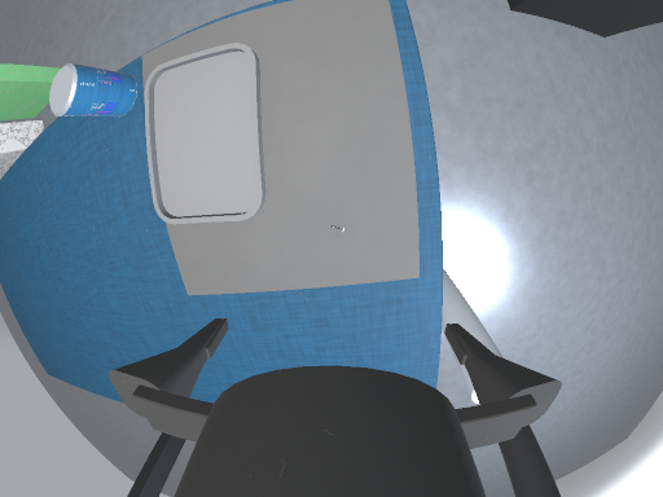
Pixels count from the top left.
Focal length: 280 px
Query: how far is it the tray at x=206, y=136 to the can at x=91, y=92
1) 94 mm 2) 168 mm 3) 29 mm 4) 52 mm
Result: 2) 168 mm
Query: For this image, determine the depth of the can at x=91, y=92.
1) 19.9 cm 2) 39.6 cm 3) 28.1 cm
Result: 1) 19.9 cm
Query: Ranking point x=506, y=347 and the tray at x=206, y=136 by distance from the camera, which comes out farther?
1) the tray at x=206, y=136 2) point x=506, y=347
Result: 2) point x=506, y=347
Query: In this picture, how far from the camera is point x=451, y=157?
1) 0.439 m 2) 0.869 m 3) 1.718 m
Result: 2) 0.869 m
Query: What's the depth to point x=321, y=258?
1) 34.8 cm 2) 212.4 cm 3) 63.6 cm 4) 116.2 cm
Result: 1) 34.8 cm
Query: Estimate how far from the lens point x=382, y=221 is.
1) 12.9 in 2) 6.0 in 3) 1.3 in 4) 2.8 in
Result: 1) 12.9 in
